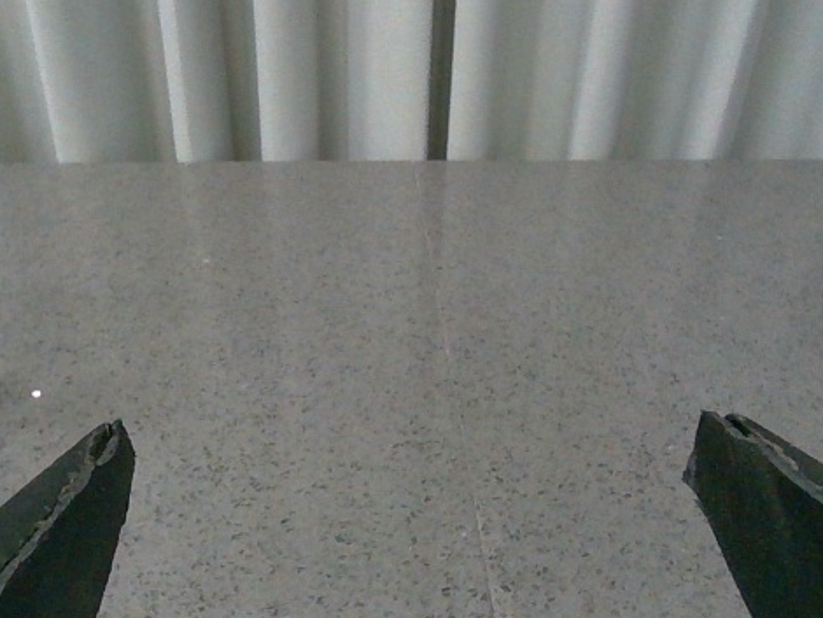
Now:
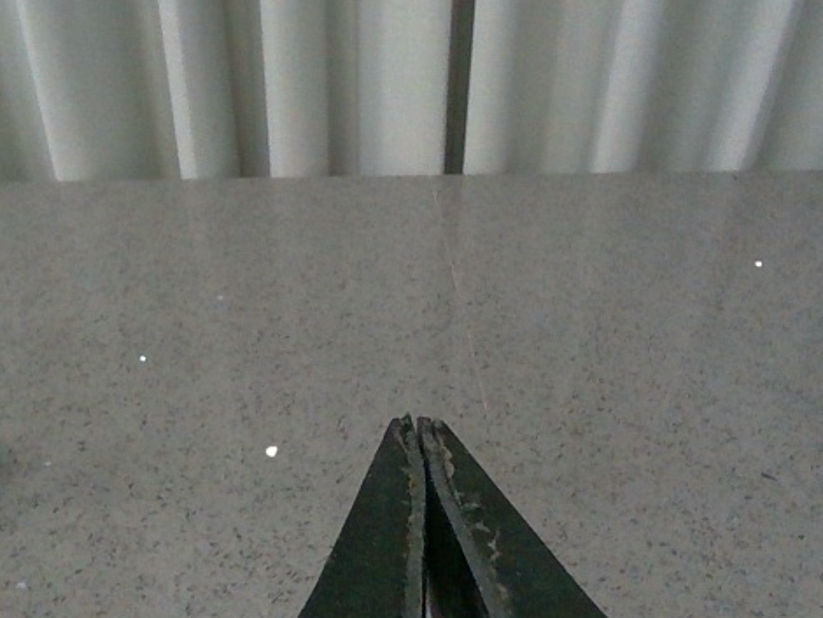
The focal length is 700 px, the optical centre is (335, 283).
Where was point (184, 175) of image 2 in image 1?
[180, 159]
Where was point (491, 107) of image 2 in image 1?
[472, 96]
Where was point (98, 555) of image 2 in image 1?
hidden
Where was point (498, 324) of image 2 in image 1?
[465, 285]
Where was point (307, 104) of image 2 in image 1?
[296, 91]
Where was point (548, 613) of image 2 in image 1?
on the gripper
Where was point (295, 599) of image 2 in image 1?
[256, 504]
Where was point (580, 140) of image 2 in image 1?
[559, 130]
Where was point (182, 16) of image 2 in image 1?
[179, 6]
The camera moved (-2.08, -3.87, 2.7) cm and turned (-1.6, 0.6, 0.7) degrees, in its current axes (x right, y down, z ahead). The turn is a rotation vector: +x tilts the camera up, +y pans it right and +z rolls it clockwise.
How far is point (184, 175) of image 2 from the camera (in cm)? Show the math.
In image 1: (180, 159)
Lens distortion: small
With the camera's turn undone = (180, 159) rotated by (1.6, -0.6, -0.7) degrees = (170, 140)
Disparity in y = 140 − 175 = -35 px
Pixels from centre = 140 − 283 = -143 px
Depth = (focal length × move down − pixels from centre × move ahead) ÷ disparity = (700 × (-3.87) − (-143) × 2.7) ÷ (-35) = (-2709 − (-386.1)) ÷ (-35) = -2322.9 ÷ (-35) = 66.4 cm
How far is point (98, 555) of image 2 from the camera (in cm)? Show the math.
In image 1: hidden, so can't triangulate
Depth ≈ 29.6 cm
